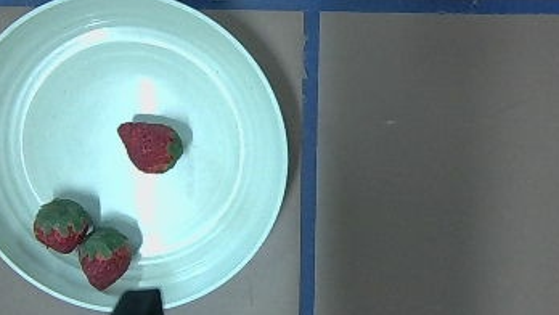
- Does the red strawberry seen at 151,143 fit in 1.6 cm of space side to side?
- no
